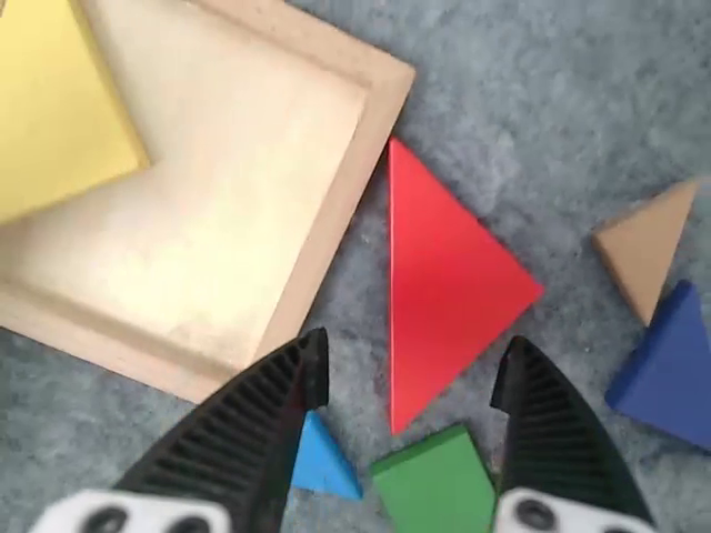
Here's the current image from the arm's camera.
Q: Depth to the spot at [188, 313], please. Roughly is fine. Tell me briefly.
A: Estimated at 7 inches.
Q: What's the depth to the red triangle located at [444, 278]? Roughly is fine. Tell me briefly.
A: Around 6 inches.
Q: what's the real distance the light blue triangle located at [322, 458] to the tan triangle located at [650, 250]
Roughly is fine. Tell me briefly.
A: Roughly 5 inches.
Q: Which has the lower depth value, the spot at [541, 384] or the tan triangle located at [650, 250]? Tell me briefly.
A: It looks like the spot at [541, 384] is nearer.
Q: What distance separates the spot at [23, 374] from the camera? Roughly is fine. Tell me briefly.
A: 7 inches or so.
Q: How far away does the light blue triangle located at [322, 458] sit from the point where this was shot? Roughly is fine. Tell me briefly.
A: Its depth is about 7 inches.
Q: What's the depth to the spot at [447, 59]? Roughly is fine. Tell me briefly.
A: It's about 6 inches away.
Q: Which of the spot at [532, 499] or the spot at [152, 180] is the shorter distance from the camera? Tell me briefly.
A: The spot at [532, 499] is the nearer one.
